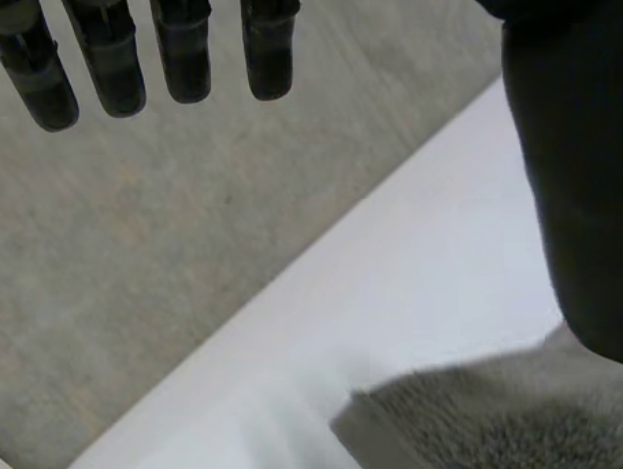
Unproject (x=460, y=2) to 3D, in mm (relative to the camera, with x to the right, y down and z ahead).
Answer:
(171, -267, 644)

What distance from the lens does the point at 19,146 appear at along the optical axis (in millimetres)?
514

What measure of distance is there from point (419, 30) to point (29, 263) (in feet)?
1.62

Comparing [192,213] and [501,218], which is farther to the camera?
[192,213]

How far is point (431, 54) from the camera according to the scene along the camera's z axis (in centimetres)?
63.8

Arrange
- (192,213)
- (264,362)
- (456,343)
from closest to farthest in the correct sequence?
(456,343)
(264,362)
(192,213)

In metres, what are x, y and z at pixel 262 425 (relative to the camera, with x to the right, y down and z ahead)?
(-0.034, 0.131, 0.359)

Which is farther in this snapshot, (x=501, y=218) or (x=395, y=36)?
(x=395, y=36)

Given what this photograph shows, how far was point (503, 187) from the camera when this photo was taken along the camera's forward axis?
0.42m

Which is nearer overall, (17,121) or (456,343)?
(456,343)

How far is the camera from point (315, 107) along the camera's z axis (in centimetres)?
60.2

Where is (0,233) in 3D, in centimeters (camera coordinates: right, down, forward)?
(-30.9, -0.1, 51.7)

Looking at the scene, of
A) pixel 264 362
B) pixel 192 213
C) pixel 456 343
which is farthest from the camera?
pixel 192 213

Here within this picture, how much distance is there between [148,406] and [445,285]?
0.35 meters

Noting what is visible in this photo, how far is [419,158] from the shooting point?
0.61m

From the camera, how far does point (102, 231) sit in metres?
0.55

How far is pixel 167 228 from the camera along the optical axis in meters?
0.57

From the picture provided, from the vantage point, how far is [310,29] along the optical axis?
0.59 meters

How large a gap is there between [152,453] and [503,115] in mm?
460

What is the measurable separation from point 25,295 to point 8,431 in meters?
0.15

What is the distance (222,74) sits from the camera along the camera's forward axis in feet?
1.86

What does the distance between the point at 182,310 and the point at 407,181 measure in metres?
0.28

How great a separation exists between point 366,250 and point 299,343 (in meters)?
0.12
